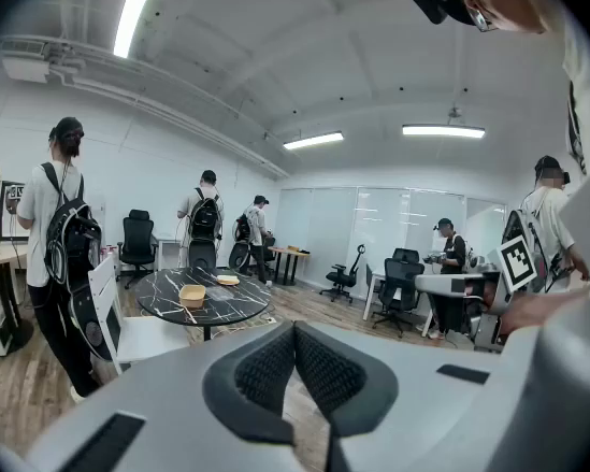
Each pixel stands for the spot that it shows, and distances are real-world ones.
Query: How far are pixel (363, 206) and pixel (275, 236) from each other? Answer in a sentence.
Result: Going straight from pixel (363, 206) to pixel (275, 236) covers 2.39 m.
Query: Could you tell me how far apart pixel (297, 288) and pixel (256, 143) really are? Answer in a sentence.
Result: The Euclidean distance from pixel (297, 288) to pixel (256, 143) measures 3.56 m.
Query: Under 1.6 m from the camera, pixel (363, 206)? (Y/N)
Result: N
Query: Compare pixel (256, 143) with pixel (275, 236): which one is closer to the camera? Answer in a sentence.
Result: Between pixel (275, 236) and pixel (256, 143), the nearer to the camera turns out to be pixel (256, 143).
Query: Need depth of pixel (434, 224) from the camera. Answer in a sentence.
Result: Pixel (434, 224) sits 2.53 m from the camera.
